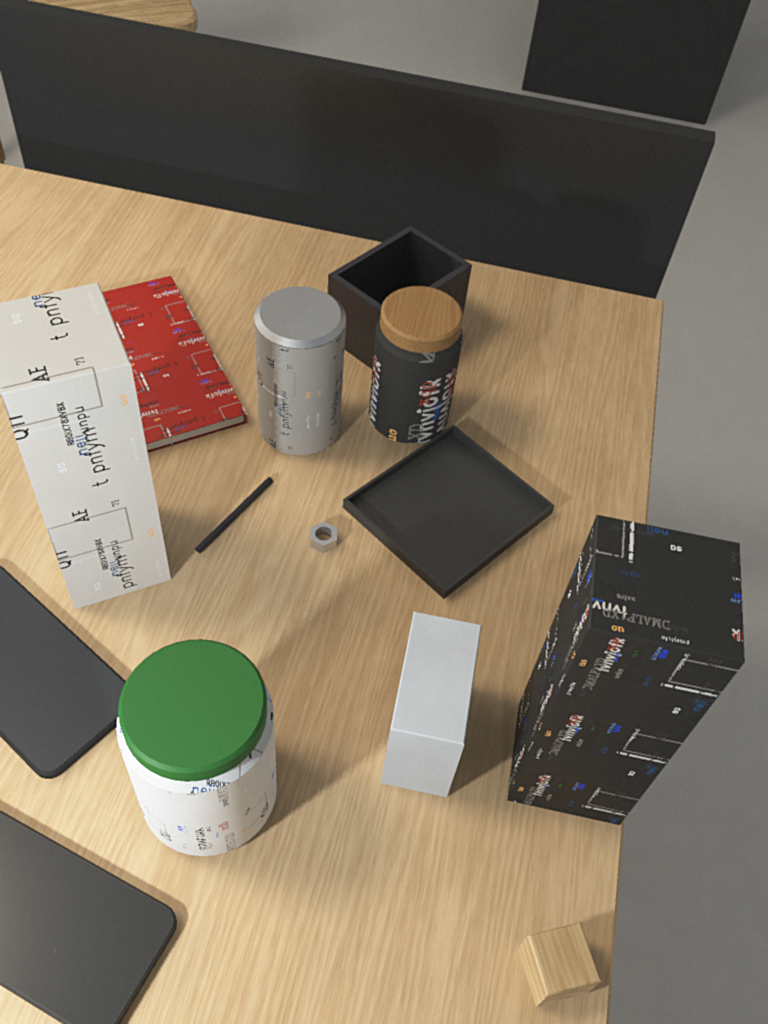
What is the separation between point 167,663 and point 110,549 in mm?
150

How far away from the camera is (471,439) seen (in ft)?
2.52

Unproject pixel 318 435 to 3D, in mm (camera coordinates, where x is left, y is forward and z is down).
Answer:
(51, 742, -60)

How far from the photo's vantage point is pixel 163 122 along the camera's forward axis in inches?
39.92

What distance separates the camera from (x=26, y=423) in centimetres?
51.4

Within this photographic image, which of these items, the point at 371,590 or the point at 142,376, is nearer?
the point at 371,590

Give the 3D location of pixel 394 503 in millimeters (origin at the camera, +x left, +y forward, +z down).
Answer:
(-8, 733, -7)

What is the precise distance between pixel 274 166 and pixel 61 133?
24.6cm

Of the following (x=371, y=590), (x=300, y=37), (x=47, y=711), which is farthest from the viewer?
(x=300, y=37)

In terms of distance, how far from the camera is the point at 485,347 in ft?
2.80

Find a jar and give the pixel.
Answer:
(415, 364)

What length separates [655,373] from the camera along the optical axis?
0.85m

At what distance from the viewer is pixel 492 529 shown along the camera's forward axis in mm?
725

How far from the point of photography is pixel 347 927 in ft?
1.79

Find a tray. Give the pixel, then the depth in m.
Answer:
[448, 509], 0.733 m

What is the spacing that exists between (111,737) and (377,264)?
45.6 centimetres

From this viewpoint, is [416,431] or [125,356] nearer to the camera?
[125,356]

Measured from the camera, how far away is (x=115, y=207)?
3.079 ft

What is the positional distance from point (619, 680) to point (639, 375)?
0.45m
